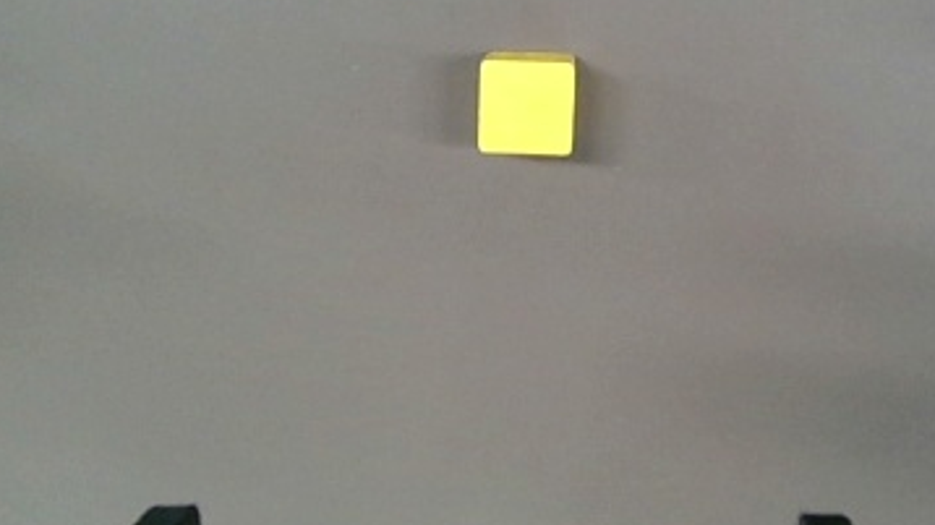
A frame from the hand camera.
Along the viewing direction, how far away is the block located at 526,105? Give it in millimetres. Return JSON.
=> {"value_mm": 530}
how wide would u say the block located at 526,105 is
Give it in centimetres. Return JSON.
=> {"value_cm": 5.4}
